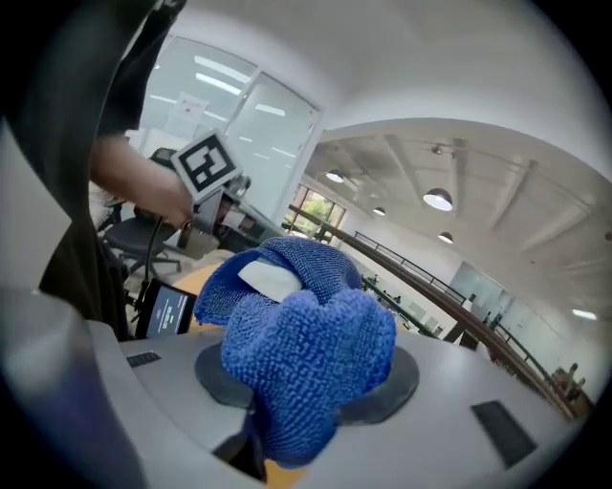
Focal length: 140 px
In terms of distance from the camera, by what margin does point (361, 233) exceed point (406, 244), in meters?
1.84
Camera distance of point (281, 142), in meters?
1.56
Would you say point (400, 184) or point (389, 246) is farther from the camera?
point (389, 246)
